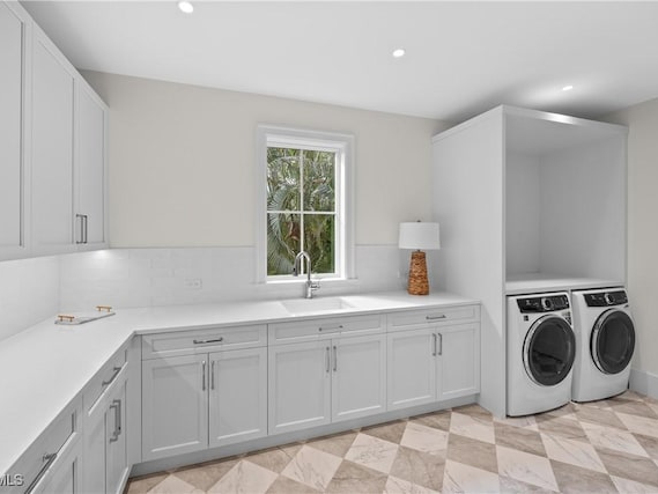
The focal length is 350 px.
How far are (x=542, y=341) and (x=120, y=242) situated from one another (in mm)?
3368

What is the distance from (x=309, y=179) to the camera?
333cm

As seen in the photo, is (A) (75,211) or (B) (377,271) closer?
(A) (75,211)

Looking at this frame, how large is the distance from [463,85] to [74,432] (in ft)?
10.5

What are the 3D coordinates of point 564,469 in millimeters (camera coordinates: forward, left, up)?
(2185, -1429, -1351)

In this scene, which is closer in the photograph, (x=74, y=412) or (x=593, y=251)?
(x=74, y=412)

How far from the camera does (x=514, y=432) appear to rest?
8.50ft

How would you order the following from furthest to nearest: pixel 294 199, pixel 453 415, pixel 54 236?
1. pixel 294 199
2. pixel 453 415
3. pixel 54 236

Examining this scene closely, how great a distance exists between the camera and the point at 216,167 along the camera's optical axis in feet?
9.03

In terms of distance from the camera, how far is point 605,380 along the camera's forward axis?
10.2 ft

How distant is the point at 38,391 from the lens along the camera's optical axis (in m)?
1.16

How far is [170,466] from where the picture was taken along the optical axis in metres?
2.09

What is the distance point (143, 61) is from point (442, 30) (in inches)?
76.5

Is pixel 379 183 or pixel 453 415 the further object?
pixel 379 183

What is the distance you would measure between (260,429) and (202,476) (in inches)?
16.0

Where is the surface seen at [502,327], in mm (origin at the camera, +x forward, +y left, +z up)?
(2759, -1336, -627)

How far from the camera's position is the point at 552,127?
306 centimetres

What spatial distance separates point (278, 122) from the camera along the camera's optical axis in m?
2.95

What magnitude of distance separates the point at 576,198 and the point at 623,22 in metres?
2.03

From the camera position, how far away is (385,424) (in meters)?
2.66

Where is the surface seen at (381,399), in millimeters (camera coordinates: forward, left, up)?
(2597, -379, -1131)

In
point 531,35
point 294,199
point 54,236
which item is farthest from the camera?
point 294,199

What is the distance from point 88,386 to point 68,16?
1934 millimetres
